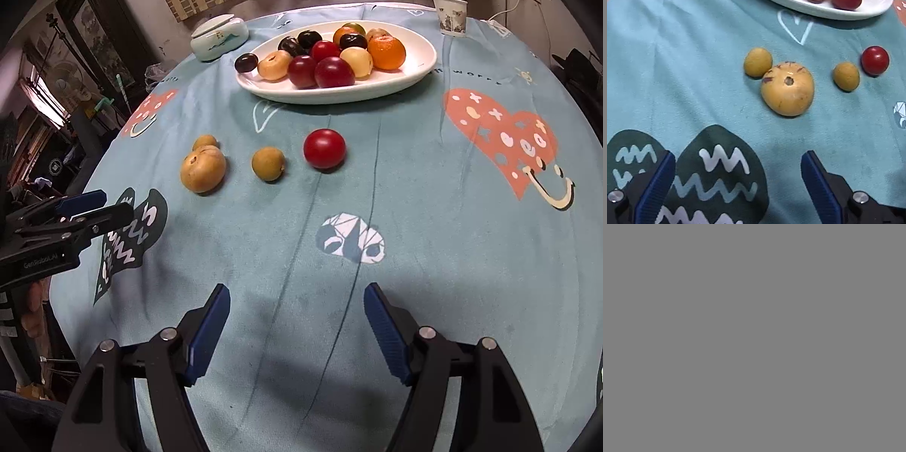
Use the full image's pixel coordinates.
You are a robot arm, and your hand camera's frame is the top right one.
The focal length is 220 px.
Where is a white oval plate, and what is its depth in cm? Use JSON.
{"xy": [876, 3], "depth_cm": 24.3}
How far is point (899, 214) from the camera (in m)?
0.063
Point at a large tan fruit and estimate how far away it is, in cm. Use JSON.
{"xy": [787, 92], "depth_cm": 16.5}
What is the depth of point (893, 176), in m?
0.155
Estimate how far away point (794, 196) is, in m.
0.152
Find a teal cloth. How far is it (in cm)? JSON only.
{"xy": [666, 55], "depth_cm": 20.8}
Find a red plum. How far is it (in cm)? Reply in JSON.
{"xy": [875, 60], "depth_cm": 19.0}
